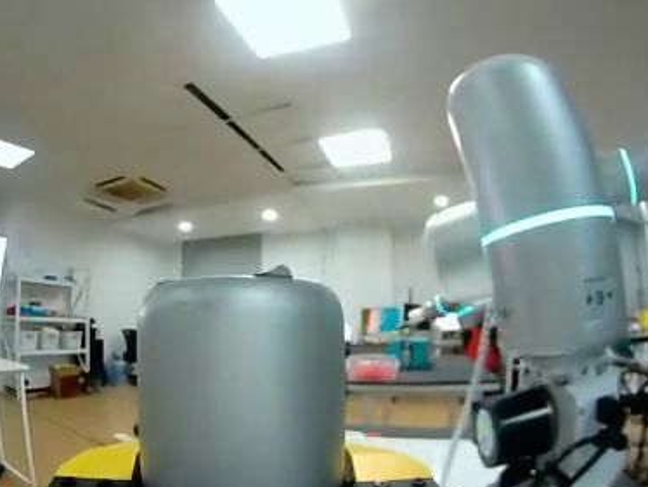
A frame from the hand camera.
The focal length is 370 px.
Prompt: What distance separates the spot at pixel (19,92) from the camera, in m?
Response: Roughly 1.838 m.

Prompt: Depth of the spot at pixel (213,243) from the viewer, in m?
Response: Depth: 5.829 m.

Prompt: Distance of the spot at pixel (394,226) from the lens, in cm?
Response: The depth is 532.2 cm.

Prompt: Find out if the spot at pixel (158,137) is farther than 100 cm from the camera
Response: Yes.

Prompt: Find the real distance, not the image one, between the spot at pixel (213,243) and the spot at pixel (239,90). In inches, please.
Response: Roughly 147.3 in.

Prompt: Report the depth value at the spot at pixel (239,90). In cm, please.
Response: About 247.5 cm.

